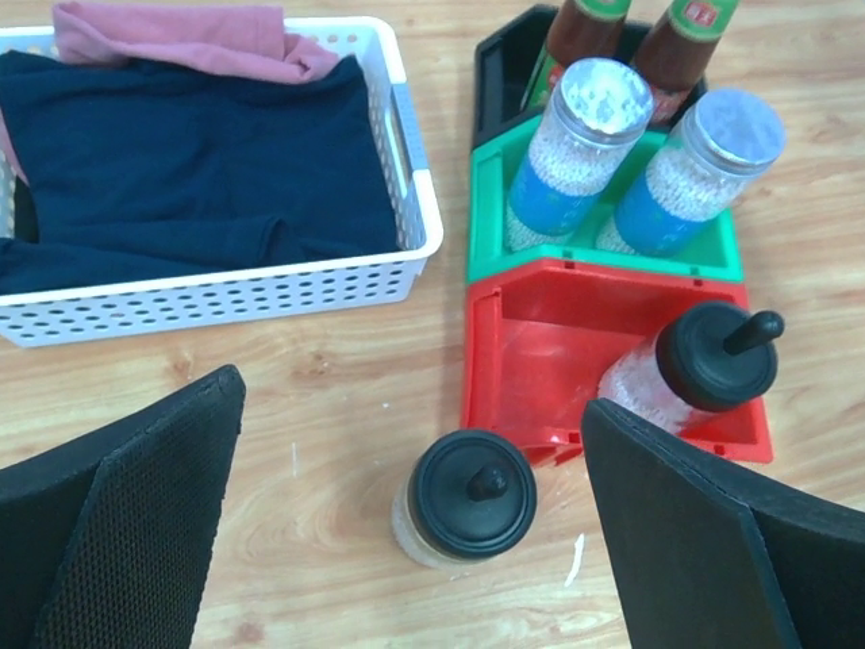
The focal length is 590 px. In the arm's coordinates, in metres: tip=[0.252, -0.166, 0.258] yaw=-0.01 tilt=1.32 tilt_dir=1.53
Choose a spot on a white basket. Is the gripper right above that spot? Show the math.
White basket: pixel (180, 303)
Spot straight below the gripper: (372, 526)
Gap right in the picture: about -0.129 m
Gap up in the picture: about 0.123 m
Picture right, in the arm's axes = (cos(yaw), sin(yaw)) = (cos(-0.01), sin(-0.01)) = (1.000, -0.010)
Picture up, in the arm's axes = (-sin(yaw), cos(yaw)) = (0.010, 1.000)
Move = gap right * picture right + gap up * picture up = -0.129 * (1.000, -0.010) + 0.123 * (0.010, 1.000) = (-0.128, 0.124) m
Target = tip + move = (0.252, -0.166) + (-0.128, 0.124) = (0.124, -0.042) m
Length of the move = sqrt((-0.128)^2 + 0.124^2) = 0.178 m
Lined up (within 0.02 m)? 0.178 >= 0.02, so no
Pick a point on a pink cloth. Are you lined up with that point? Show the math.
Pink cloth: pixel (227, 41)
Spot straight below the gripper: (372, 526)
Gap right in the picture: about -0.122 m
Gap up in the picture: about 0.311 m
Picture right, in the arm's axes = (cos(yaw), sin(yaw)) = (cos(-0.01), sin(-0.01)) = (1.000, -0.010)
Picture up, in the arm's axes = (-sin(yaw), cos(yaw)) = (0.010, 1.000)
Move = gap right * picture right + gap up * picture up = -0.122 * (1.000, -0.010) + 0.311 * (0.010, 1.000) = (-0.119, 0.312) m
Target = tip + move = (0.252, -0.166) + (-0.119, 0.312) = (0.133, 0.146) m
Length of the move = sqrt((-0.119)^2 + 0.312^2) = 0.334 m
Lined up (within 0.02 m)? 0.334 >= 0.02, so no
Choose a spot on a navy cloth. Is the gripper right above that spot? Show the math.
Navy cloth: pixel (204, 172)
Spot straight below the gripper: (372, 526)
Gap right in the picture: about -0.127 m
Gap up in the picture: about 0.218 m
Picture right, in the arm's axes = (cos(yaw), sin(yaw)) = (cos(-0.01), sin(-0.01)) = (1.000, -0.010)
Picture up, in the arm's axes = (-sin(yaw), cos(yaw)) = (0.010, 1.000)
Move = gap right * picture right + gap up * picture up = -0.127 * (1.000, -0.010) + 0.218 * (0.010, 1.000) = (-0.125, 0.219) m
Target = tip + move = (0.252, -0.166) + (-0.125, 0.219) = (0.127, 0.053) m
Length of the move = sqrt((-0.125)^2 + 0.219^2) = 0.252 m
Lined up (within 0.02 m)? 0.252 >= 0.02, so no
